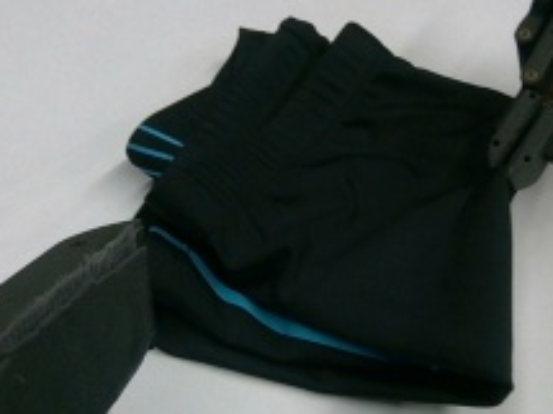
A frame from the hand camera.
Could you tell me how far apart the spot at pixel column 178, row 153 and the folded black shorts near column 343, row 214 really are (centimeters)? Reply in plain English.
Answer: The Euclidean distance from the spot at pixel column 178, row 153 to the folded black shorts near column 343, row 214 measures 7.9 cm.
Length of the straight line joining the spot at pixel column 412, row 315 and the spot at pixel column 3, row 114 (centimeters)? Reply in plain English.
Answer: A string stretched from the spot at pixel column 412, row 315 to the spot at pixel column 3, row 114 would measure 22.8 cm.
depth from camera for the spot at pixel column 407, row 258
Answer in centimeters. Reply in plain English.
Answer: The camera sees the spot at pixel column 407, row 258 at a depth of 23.2 cm.
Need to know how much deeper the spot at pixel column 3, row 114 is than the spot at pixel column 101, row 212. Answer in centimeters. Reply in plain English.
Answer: Compared with the spot at pixel column 101, row 212, the spot at pixel column 3, row 114 is farther from the lens by 4.2 cm.
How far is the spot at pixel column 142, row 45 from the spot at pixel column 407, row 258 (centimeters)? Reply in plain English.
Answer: Going straight from the spot at pixel column 142, row 45 to the spot at pixel column 407, row 258 covers 22.8 cm.
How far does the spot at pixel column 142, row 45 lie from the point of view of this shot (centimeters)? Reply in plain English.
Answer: In this image, the depth of the spot at pixel column 142, row 45 is roughly 36.7 cm.
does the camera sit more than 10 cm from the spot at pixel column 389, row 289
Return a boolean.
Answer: True
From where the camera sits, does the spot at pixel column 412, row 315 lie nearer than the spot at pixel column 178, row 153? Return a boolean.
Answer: True
